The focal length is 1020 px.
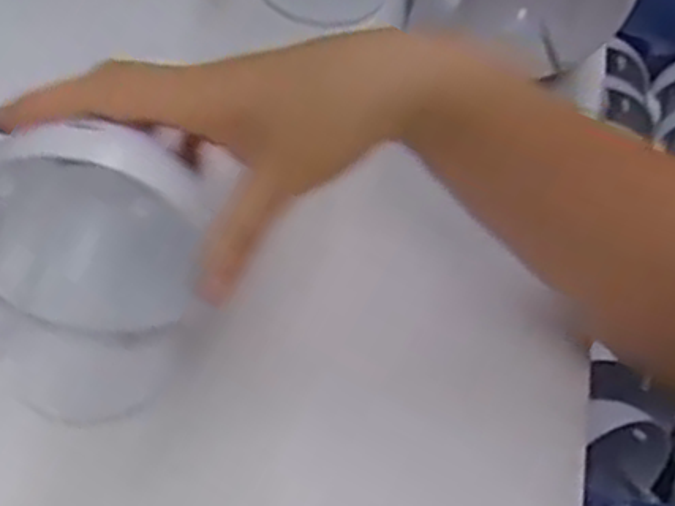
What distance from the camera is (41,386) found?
446 millimetres

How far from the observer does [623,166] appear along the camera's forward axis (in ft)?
1.470

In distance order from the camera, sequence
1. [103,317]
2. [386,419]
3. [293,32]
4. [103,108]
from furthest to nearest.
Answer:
[293,32]
[386,419]
[103,317]
[103,108]

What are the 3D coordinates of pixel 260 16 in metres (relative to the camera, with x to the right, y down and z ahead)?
(-0.047, -0.143, 0.606)

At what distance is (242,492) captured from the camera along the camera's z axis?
46.8cm

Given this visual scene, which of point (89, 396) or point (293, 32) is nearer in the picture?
point (89, 396)

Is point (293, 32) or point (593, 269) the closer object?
point (593, 269)

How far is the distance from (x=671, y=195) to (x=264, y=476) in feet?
0.707

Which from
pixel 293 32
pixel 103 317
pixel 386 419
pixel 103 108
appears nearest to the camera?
pixel 103 108

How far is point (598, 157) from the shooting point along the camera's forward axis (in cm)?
44.5

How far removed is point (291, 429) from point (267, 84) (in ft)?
0.558

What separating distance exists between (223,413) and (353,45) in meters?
0.181

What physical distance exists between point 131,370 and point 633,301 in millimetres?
225

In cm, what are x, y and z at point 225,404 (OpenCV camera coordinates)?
(-5.3, 7.0, 47.6)

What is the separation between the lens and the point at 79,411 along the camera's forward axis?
451 millimetres

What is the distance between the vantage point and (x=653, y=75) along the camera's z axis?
0.988 m

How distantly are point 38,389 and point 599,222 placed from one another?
0.257m

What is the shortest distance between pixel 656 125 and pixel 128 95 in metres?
0.679

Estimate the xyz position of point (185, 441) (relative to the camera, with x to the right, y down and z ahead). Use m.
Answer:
(-0.070, 0.085, 0.465)

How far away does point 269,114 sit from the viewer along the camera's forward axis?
15.68 inches

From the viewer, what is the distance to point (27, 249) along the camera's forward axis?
427 millimetres

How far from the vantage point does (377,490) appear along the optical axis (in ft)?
1.587
